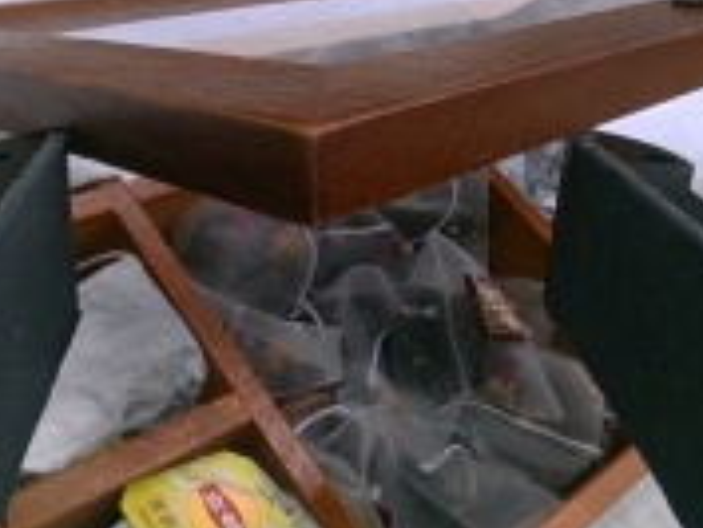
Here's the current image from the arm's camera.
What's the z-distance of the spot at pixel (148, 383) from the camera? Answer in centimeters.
about 19.2cm
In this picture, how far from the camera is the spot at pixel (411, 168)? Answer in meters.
about 0.093m
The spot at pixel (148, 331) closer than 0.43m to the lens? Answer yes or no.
yes
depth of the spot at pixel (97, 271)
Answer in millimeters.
about 205mm
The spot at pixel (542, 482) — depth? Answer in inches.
about 9.5in
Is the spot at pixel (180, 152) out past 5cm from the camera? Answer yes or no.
yes
